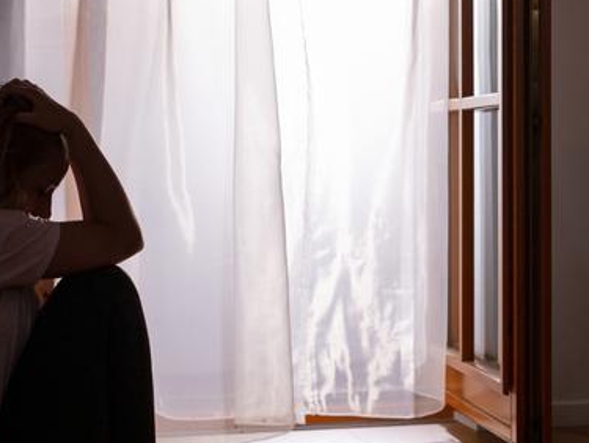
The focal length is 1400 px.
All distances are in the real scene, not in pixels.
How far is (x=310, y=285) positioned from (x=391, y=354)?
27cm

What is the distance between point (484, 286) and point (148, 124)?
0.88 m

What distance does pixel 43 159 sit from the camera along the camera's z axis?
7.91 ft

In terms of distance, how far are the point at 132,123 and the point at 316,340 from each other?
0.69 m

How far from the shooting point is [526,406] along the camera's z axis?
118 inches

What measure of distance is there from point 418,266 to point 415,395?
0.32m

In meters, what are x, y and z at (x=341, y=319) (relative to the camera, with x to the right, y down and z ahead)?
(0.12, 0.24, 3.40)

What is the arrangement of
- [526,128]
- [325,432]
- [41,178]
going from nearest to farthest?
[41,178]
[526,128]
[325,432]

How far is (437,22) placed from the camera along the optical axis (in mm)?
3421

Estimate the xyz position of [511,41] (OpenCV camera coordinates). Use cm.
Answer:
(47, -39, 304)

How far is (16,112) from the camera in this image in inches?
94.0

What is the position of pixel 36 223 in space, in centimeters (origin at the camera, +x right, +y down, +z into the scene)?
(-42, 0, 230)

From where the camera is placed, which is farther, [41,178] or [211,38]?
[211,38]

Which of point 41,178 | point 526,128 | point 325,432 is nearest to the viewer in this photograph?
point 41,178

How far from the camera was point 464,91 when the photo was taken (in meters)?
3.39

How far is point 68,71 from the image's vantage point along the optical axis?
325 cm

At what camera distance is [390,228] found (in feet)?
11.2

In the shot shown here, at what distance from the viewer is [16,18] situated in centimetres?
322

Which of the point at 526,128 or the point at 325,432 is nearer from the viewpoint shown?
the point at 526,128

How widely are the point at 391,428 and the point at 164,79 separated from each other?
1.06 metres

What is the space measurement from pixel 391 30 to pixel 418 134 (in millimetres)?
261

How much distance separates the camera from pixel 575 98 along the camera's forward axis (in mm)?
3594
